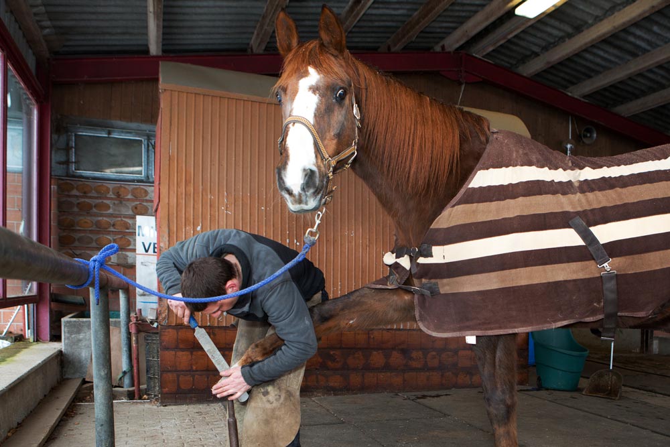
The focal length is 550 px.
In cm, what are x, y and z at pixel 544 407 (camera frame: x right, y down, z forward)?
(145, 127, 380)

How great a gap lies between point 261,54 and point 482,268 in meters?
4.41

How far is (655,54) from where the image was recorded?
5.64m

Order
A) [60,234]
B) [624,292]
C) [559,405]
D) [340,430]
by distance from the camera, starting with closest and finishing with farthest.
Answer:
1. [624,292]
2. [340,430]
3. [559,405]
4. [60,234]

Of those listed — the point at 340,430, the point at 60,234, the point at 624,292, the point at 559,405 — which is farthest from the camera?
the point at 60,234

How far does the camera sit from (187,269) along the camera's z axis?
6.20ft

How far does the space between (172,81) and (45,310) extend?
235cm

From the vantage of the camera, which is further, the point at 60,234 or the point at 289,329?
the point at 60,234

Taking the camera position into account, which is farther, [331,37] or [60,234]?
[60,234]

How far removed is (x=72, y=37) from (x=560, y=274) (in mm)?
4956

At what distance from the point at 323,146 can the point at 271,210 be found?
2.42m

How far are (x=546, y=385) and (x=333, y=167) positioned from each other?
11.4 feet

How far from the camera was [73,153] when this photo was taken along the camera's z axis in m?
5.78

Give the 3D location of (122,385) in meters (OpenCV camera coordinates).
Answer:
(-1.65, 1.26, 4.27)

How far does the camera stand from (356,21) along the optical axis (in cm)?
528

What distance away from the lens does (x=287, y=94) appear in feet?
6.12

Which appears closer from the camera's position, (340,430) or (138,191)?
(340,430)

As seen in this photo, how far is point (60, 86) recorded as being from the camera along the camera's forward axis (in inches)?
221

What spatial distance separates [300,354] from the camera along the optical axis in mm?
1924

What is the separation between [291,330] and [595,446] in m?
1.96

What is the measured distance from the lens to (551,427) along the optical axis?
3.27m

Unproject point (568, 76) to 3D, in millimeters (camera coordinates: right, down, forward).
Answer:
(2902, -1832, 6848)

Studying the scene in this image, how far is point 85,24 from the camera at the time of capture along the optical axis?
487 centimetres
